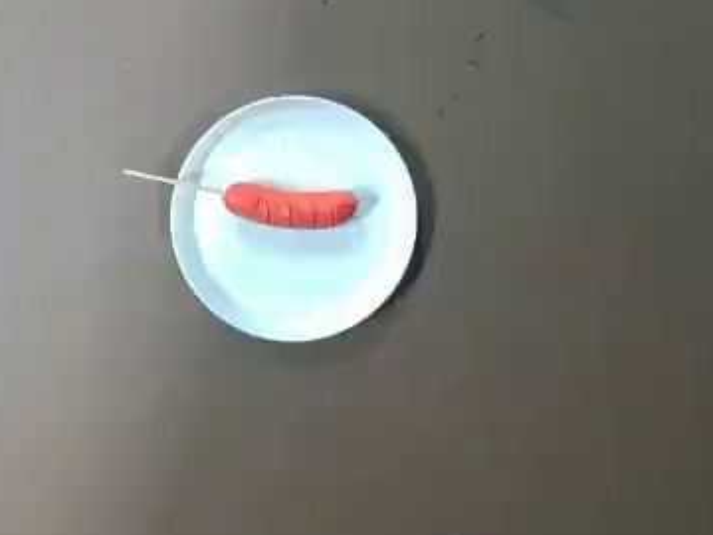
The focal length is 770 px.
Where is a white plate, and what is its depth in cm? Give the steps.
Location: (278, 284)
Opposite edges: (294, 96), (294, 339)
Apparent size = 339 − 96 = 243 px
True size ≈ 18.4 cm
Distance from the camera = focal length × true size ÷ apparent size = 770 × 18.4 ÷ 243 = 58.3 cm
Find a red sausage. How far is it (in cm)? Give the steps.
Location: (262, 205)
Opposite edges: (224, 201), (356, 212)
Apparent size = √((356 − 224)² + (212 − 201)²) = 132 px
True size ≈ 9.7 cm
Distance from the camera = focal length × true size ÷ apparent size = 770 × 9.7 ÷ 132 = 56.6 cm
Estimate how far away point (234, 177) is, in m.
0.58
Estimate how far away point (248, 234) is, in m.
0.59
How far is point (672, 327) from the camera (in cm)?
59.1
